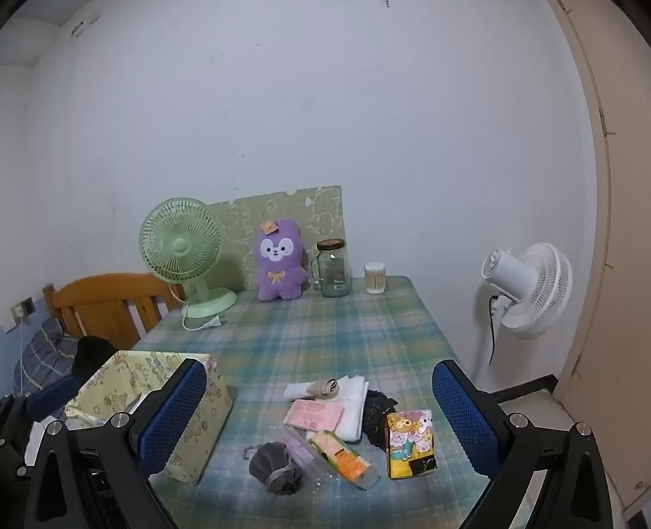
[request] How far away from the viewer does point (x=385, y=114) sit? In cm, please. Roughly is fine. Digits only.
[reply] 68
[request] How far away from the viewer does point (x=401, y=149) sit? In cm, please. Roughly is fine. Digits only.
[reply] 71
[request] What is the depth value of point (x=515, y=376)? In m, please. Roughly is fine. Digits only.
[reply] 0.94
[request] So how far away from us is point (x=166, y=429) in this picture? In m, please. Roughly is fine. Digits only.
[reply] 0.07
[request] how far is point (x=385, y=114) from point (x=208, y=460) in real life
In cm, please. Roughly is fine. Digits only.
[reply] 86
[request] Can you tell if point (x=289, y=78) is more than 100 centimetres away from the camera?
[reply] no
